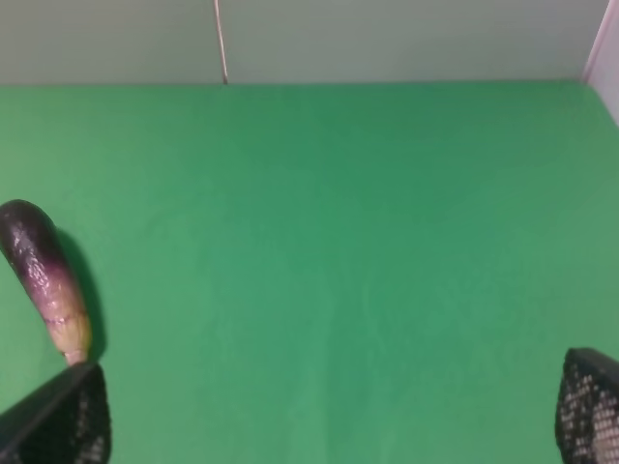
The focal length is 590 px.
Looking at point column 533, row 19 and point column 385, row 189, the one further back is point column 533, row 19.
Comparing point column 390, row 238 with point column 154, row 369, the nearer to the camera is point column 154, row 369.
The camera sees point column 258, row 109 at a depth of 66.1 cm.
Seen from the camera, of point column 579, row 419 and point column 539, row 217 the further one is point column 539, row 217.
